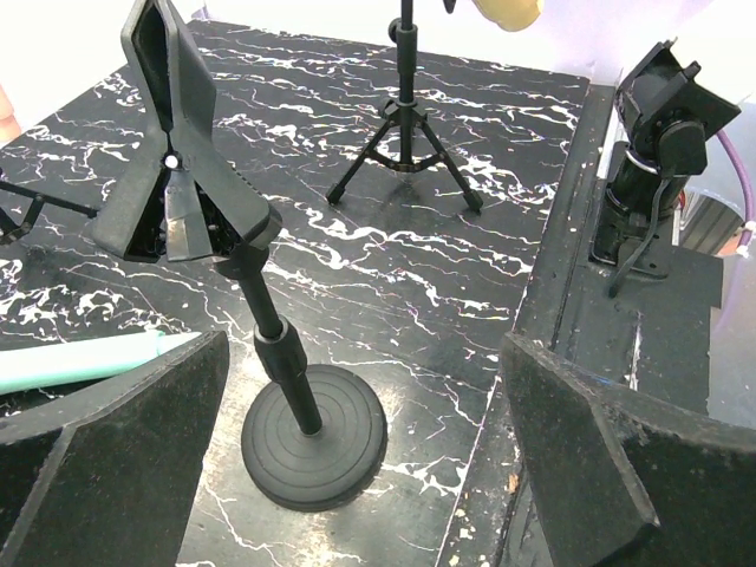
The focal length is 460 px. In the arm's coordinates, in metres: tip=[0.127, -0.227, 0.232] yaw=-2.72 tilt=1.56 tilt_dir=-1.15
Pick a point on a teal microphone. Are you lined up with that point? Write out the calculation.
Teal microphone: at (79, 360)
Spot straight below the gripper: (379, 513)
Offset right in the image ≈ -0.241 m
Offset up in the image ≈ 0.109 m
Image right, in the arm's axes = (cos(yaw), sin(yaw)) = (cos(-2.72), sin(-2.72)) = (-0.912, -0.409)
Image up, in the arm's axes = (-sin(yaw), cos(yaw)) = (0.409, -0.912)
Move = offset right · image right + offset up · image up = -0.241 · (-0.912, -0.409) + 0.109 · (0.409, -0.912) = (0.264, -0.001) m
Goal = tip + move = (0.127, -0.227) + (0.264, -0.001) = (0.391, -0.228) m
Length of the move = √(0.264² + (-0.001)²) = 0.264 m
Lined up (within 0.02 m)? 0.264 ≥ 0.02, so no
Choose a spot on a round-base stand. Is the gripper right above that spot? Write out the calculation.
Round-base stand: at (308, 473)
Spot straight below the gripper: (379, 513)
Offset right in the image ≈ -0.049 m
Offset up in the image ≈ 0.024 m
Image right, in the arm's axes = (cos(yaw), sin(yaw)) = (cos(-2.72), sin(-2.72)) = (-0.912, -0.409)
Image up, in the arm's axes = (-sin(yaw), cos(yaw)) = (0.409, -0.912)
Move = offset right · image right + offset up · image up = -0.049 · (-0.912, -0.409) + 0.024 · (0.409, -0.912) = (0.055, -0.002) m
Goal = tip + move = (0.127, -0.227) + (0.055, -0.002) = (0.182, -0.229) m
Length of the move = √(0.055² + (-0.002)²) = 0.055 m
Lined up (within 0.02 m)? 0.055 ≥ 0.02, so no
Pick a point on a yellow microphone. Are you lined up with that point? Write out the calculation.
Yellow microphone: at (513, 20)
Spot straight below the gripper: (379, 513)
Offset right in the image ≈ 0.068 m
Offset up in the image ≈ 0.140 m
Image right, in the arm's axes = (cos(yaw), sin(yaw)) = (cos(-2.72), sin(-2.72)) = (-0.912, -0.409)
Image up, in the arm's axes = (-sin(yaw), cos(yaw)) = (0.409, -0.912)
Move = offset right · image right + offset up · image up = 0.068 · (-0.912, -0.409) + 0.140 · (0.409, -0.912) = (-0.005, -0.155) m
Goal = tip + move = (0.127, -0.227) + (-0.005, -0.155) = (0.122, -0.382) m
Length of the move = √((-0.005)² + (-0.155)²) = 0.155 m
Lined up (within 0.02 m)? 0.155 ≥ 0.02, so no
